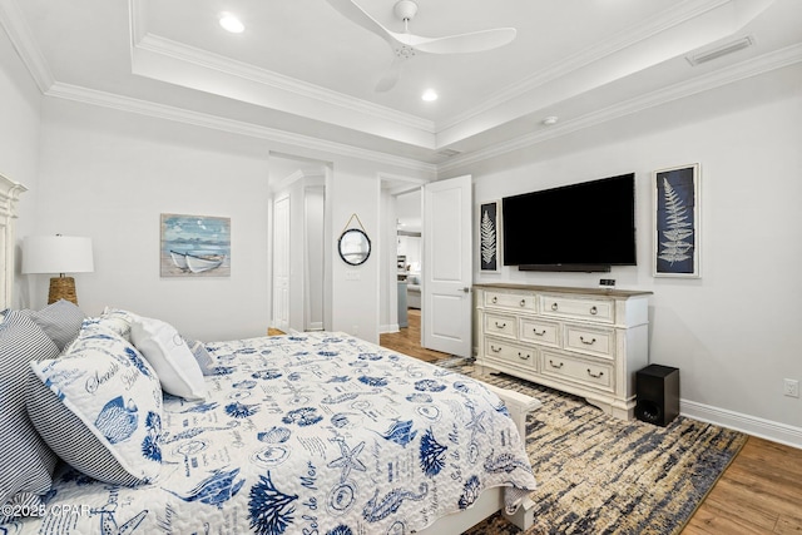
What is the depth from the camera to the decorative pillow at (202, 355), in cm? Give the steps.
Edges: (193, 340), (212, 375)
Physical span across the line of sight ≈ 20.9 cm
Span in the image = √((212 - 193)² + (375 - 340)²) = 40 px
Focal length ≈ 370 px
Distance = focal length × physical span / span in the image = 370 × 20.9 / 40 = 193.3 cm
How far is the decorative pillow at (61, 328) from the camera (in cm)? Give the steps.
Edges: (31, 312), (64, 349)
Physical span across the line of sight ≈ 22.3 cm
Span in the image = √((64 - 31)² + (349 - 312)²) = 50 px
Distance = focal length × physical span / span in the image = 370 × 22.3 / 50 = 165.0 cm
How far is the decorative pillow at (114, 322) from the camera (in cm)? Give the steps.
Edges: (86, 320), (130, 334)
Physical span across the line of sight ≈ 21.7 cm
Span in the image = √((130 - 86)² + (334 - 320)²) = 46 px
Distance = focal length × physical span / span in the image = 370 × 21.7 / 46 = 174.5 cm
